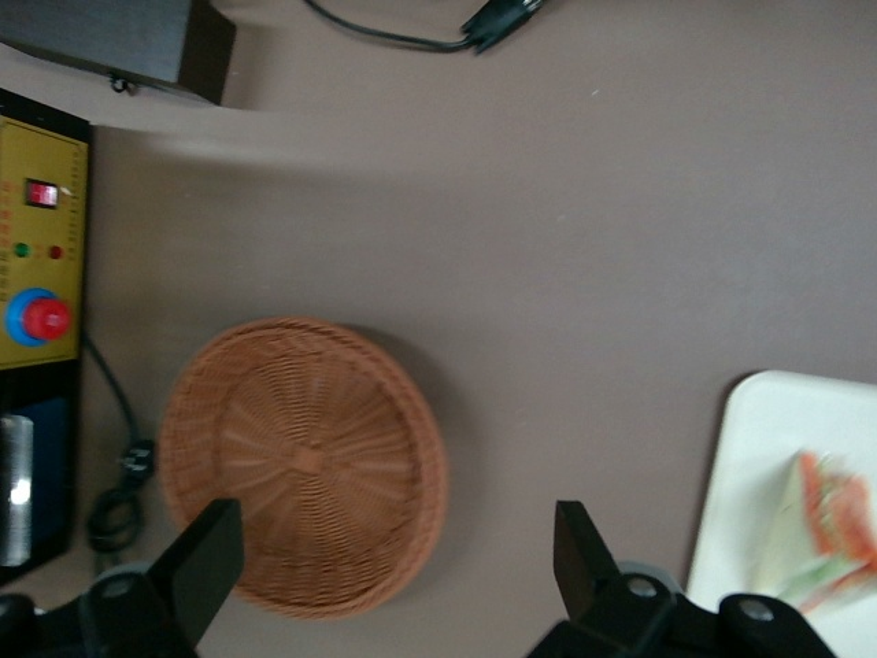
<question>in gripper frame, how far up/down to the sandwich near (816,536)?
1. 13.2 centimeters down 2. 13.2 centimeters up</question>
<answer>1.</answer>
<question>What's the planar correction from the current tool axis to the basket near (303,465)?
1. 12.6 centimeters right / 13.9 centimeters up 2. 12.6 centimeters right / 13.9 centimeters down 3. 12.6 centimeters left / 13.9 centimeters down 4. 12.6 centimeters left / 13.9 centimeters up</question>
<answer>3.</answer>
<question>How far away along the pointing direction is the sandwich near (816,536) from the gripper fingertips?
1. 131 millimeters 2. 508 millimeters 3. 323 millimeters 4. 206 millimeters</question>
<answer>4.</answer>
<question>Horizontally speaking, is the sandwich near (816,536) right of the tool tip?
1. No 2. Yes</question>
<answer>2.</answer>
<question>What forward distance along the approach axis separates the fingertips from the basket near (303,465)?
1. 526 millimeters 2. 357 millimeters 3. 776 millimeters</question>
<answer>2.</answer>
